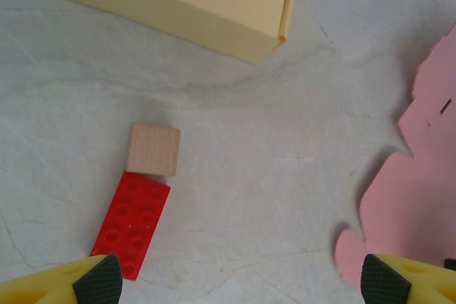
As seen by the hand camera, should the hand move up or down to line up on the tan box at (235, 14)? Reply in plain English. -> In the camera picture, the jaws need to travel toward the tan box at (235, 14) by going up.
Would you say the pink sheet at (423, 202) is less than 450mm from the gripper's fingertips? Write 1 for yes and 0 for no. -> 1
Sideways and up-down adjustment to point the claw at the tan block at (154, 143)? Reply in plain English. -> For a straight-on approach to the tan block at (154, 143), shift the end effector 52mm to the left and 1mm up.
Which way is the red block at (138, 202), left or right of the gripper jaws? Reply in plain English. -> With the gripper as reference, the red block at (138, 202) sits to the left.
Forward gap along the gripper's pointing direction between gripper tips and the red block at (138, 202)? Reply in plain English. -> Looking down the gripper's axis, the fingertips are behind the red block at (138, 202) by 87mm.
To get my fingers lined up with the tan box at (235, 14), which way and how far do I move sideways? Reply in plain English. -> Relative to the jaws, the side-to-side position of the tan box at (235, 14) is 2mm to the left.
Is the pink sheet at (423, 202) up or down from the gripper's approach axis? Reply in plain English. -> In the tool frame, the vertical direction toward the pink sheet at (423, 202) is down.
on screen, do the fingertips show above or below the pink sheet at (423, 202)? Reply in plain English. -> The fingertips appear below the pink sheet at (423, 202) in the 2D image.
